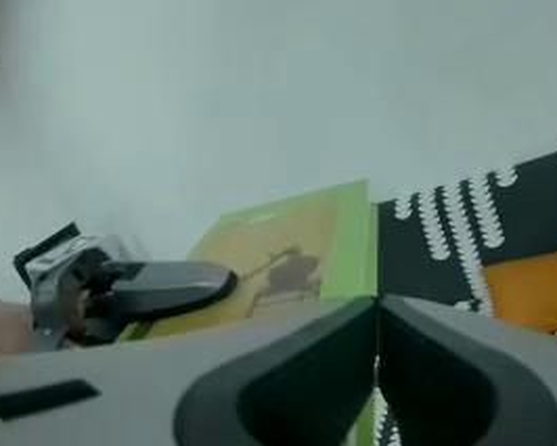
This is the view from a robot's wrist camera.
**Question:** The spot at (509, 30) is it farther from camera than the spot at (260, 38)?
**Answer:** no

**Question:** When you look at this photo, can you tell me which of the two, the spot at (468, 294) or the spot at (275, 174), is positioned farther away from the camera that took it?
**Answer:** spot at (275, 174)

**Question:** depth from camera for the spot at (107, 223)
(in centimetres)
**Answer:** 181.7

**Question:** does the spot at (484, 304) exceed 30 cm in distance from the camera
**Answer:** yes

